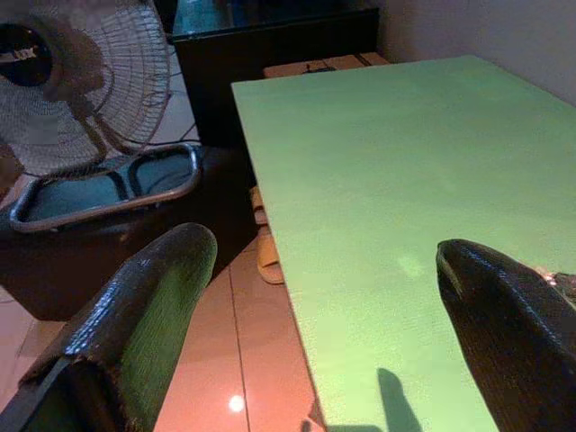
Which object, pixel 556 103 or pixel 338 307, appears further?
pixel 556 103

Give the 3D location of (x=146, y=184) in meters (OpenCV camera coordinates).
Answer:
(-0.327, -0.073, 0.815)

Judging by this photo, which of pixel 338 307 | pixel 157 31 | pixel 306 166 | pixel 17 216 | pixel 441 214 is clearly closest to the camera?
pixel 338 307

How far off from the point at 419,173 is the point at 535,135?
17.7 centimetres

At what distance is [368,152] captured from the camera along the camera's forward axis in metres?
0.443

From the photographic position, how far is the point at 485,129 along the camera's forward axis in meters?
0.474

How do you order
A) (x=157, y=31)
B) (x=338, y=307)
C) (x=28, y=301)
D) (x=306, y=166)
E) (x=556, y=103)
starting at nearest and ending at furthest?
(x=338, y=307) < (x=306, y=166) < (x=556, y=103) < (x=157, y=31) < (x=28, y=301)

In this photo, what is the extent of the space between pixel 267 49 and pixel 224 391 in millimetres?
809

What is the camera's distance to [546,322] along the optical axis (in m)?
0.064

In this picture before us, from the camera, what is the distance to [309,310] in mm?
288

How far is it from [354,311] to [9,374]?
92.9 cm

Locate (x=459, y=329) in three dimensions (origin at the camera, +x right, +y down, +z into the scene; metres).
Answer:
(0.040, 0.027, 0.089)

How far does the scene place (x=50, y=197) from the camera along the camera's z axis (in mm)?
803

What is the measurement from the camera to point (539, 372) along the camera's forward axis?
0.063 m

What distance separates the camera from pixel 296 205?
37.6cm

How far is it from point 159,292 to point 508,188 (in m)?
0.405

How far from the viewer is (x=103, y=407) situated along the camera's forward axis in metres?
0.058

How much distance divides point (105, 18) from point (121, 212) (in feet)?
1.168

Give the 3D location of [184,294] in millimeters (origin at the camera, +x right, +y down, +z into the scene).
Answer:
(-24, 18, 83)

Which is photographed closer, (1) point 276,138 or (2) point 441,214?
(2) point 441,214

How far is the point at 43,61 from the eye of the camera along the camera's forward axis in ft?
1.910

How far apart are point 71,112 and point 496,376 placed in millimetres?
799
